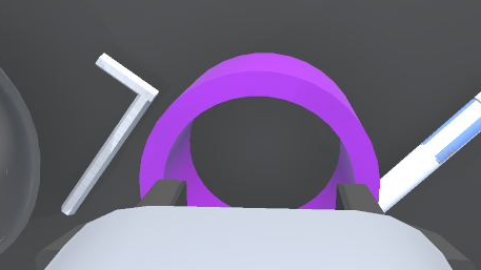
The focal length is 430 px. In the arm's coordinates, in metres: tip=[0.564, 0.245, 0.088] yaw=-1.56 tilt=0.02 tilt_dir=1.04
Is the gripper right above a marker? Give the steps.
Marker: at (443, 143)
Going straight down, the gripper lands at: (268, 141)
Gap right in the picture ~ 0.082 m
Gap up in the picture ~ 0.006 m
Picture right, in the arm's axes = (cos(yaw), sin(yaw)) = (cos(-1.56), sin(-1.56)) = (0.011, -1.000)
Picture up, in the arm's axes = (-sin(yaw), cos(yaw)) = (1.000, 0.011)
Move = gap right * picture right + gap up * picture up = 0.082 * (0.011, -1.000) + 0.006 * (1.000, 0.011) = (0.007, -0.082) m
New position = tip + move = (0.564, 0.245) + (0.007, -0.082) = (0.571, 0.163) m
Length of the move = sqrt(0.007**2 + (-0.082)**2) = 0.082 m
Lined up (within 0.02 m)? 0.082 >= 0.02, so no
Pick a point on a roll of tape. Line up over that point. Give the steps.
Roll of tape: at (258, 82)
Going straight down, the gripper lands at: (268, 141)
Gap right in the picture ~ -0.003 m
Gap up in the picture ~ 0.040 m
Picture right, in the arm's axes = (cos(yaw), sin(yaw)) = (cos(-1.56), sin(-1.56)) = (0.011, -1.000)
Picture up, in the arm's axes = (-sin(yaw), cos(yaw)) = (1.000, 0.011)
Move = gap right * picture right + gap up * picture up = -0.003 * (0.011, -1.000) + 0.040 * (1.000, 0.011) = (0.040, 0.003) m
New position = tip + move = (0.564, 0.245) + (0.040, 0.003) = (0.604, 0.248) m
Length of the move = sqrt(0.040**2 + 0.003**2) = 0.040 m
Lined up to begin with (within 0.02 m)? 0.040 >= 0.02, so no
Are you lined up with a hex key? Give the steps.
Hex key: at (117, 133)
Going straight down, the gripper lands at: (268, 141)
Gap right in the picture ~ -0.074 m
Gap up in the picture ~ 0.004 m
Picture right, in the arm's axes = (cos(yaw), sin(yaw)) = (cos(-1.56), sin(-1.56)) = (0.011, -1.000)
Picture up, in the arm's axes = (-sin(yaw), cos(yaw)) = (1.000, 0.011)
Move = gap right * picture right + gap up * picture up = -0.074 * (0.011, -1.000) + 0.004 * (1.000, 0.011) = (0.003, 0.074) m
New position = tip + move = (0.564, 0.245) + (0.003, 0.074) = (0.567, 0.319) m
Length of the move = sqrt(0.003**2 + 0.074**2) = 0.074 m
Lined up (within 0.02 m)? 0.074 >= 0.02, so no
